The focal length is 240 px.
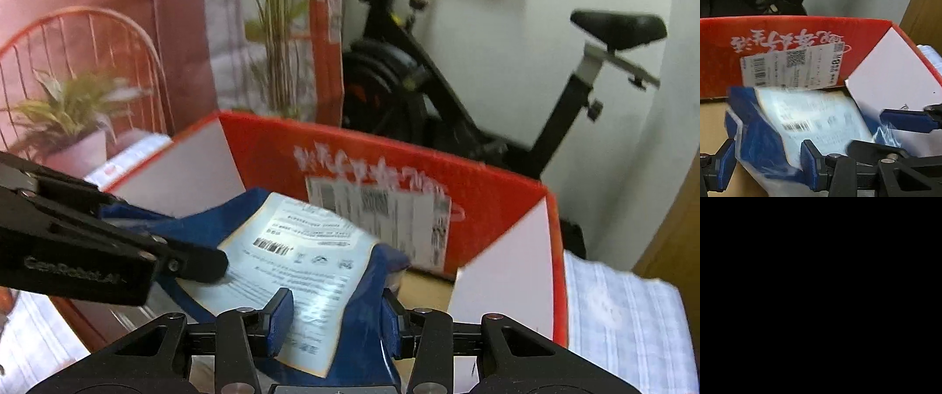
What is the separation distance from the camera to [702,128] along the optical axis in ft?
0.85

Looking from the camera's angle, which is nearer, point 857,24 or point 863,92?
point 857,24

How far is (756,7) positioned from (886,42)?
59.3 cm

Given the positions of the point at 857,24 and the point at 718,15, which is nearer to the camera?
the point at 857,24

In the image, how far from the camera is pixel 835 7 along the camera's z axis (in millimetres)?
1223

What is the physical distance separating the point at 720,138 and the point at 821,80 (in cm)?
15.3

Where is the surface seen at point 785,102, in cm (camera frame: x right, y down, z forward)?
(-2.6, 0.3, 17.9)

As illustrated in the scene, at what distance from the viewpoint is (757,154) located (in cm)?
15.1

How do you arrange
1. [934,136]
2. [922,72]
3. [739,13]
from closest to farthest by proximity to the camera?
[934,136], [922,72], [739,13]

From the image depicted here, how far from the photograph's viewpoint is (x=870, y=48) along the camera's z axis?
1.073ft

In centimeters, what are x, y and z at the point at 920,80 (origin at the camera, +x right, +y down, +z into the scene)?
(12.1, -2.0, 27.5)

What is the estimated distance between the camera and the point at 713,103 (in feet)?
0.94

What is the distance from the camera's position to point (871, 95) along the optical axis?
0.32m

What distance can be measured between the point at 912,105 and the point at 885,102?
0.130 ft

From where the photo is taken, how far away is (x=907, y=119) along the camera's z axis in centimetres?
19.7

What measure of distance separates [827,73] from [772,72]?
3.08 inches

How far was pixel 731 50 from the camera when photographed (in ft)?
0.79

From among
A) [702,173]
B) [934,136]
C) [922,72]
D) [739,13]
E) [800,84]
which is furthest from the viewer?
[739,13]

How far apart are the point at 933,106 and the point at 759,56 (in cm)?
18.7

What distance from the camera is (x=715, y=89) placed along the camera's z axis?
0.27 meters

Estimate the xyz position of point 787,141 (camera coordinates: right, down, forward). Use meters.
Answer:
(-0.022, 0.029, 0.159)

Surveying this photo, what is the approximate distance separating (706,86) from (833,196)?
239mm

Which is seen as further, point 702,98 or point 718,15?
point 718,15
